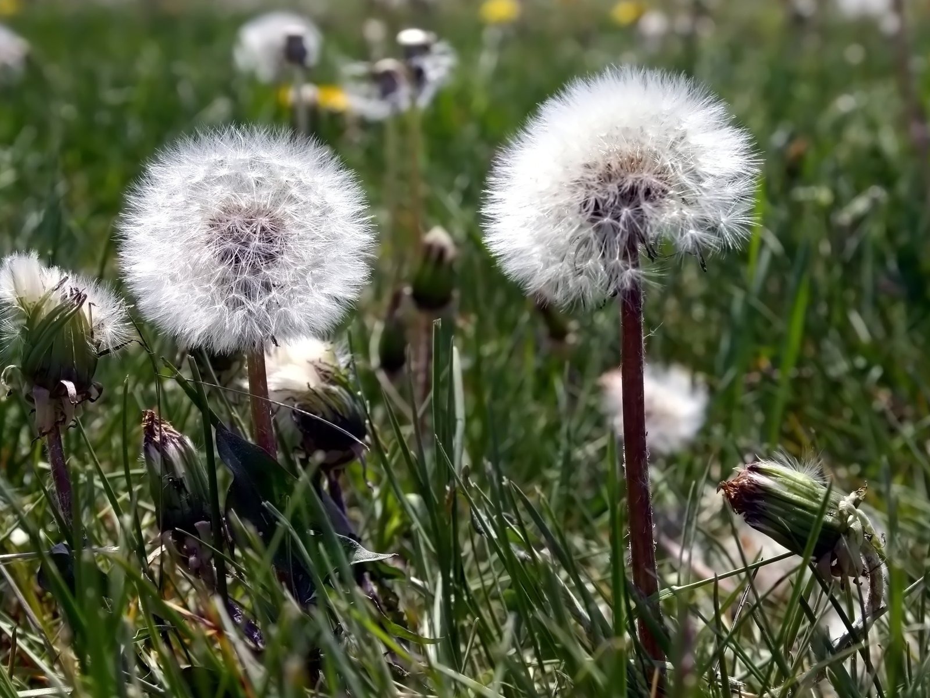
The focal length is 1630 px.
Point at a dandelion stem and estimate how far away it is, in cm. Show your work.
Location: (639, 457)
Edges: (628, 245), (654, 658)
Span in pixels = √((654 - 628)² + (658 - 245)²) = 414 px
Real span ≈ 7.0 cm
Distance from the camera = focal length × real span / span in pixels = 1630 × 7.0 / 414 = 27.6 cm
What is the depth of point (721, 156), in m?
0.29
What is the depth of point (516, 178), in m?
0.29
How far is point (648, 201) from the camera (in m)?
0.28
